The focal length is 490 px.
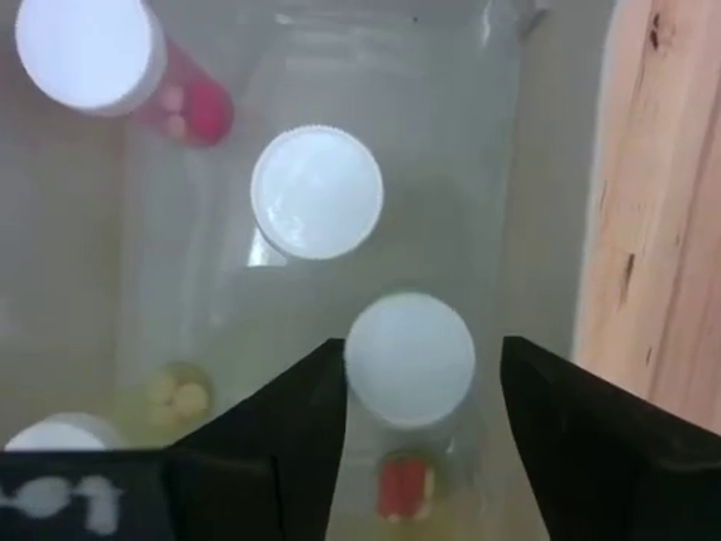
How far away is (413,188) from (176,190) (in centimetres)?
7.8

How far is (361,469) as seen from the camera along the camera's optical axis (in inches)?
6.47

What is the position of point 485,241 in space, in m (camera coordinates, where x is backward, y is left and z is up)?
(-0.159, -0.041, 0.010)

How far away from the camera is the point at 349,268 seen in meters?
0.162

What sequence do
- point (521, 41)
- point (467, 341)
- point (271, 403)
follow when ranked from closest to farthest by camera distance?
point (271, 403), point (467, 341), point (521, 41)

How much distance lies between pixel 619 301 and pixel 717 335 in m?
0.035

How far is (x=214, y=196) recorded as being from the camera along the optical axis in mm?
163

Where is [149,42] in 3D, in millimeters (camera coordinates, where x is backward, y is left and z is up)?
(-99, 42, 45)

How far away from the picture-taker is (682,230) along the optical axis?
0.508ft

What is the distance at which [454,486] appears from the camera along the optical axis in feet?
0.533

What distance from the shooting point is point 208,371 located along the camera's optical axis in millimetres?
166

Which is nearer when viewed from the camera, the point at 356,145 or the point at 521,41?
the point at 356,145

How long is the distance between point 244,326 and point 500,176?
0.323 ft

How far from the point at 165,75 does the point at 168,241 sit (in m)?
0.064

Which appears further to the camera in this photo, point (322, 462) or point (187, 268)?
point (187, 268)

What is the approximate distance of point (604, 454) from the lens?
6.4cm

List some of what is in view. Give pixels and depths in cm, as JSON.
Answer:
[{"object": "white-capped bottle", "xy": [410, 358], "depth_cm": 9.7}]

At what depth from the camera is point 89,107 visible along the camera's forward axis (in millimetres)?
99
